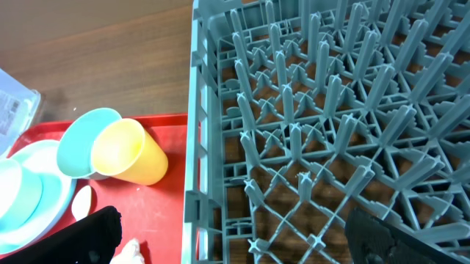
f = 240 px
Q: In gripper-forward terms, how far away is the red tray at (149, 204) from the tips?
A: approximately 19.4 cm
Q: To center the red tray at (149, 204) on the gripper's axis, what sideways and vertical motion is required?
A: 12.1 cm to the left / 16.7 cm down
